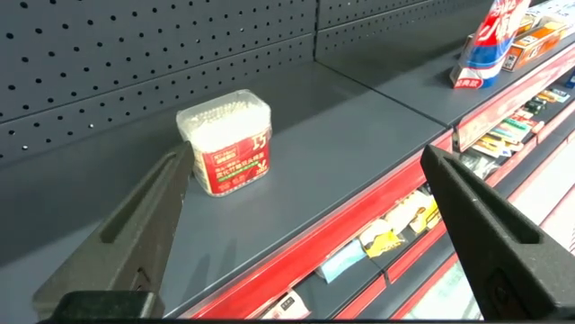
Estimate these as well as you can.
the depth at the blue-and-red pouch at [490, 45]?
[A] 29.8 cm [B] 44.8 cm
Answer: B
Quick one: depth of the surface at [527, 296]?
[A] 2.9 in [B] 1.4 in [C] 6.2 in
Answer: A
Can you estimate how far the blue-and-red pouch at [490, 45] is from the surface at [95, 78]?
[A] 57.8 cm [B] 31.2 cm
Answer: A
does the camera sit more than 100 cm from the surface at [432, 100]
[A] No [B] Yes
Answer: A
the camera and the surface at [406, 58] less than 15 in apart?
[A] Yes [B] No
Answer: B
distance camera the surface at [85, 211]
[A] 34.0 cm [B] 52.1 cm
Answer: A
